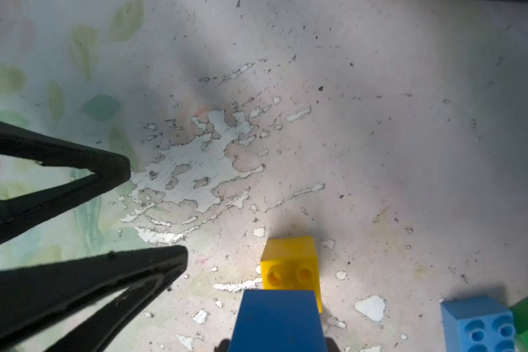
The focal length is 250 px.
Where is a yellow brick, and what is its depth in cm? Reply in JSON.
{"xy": [290, 260], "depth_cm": 13.7}
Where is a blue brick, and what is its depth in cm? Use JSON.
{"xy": [479, 324], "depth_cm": 15.1}
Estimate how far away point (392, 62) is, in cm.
15.0
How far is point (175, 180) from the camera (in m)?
0.172
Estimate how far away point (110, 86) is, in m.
0.165
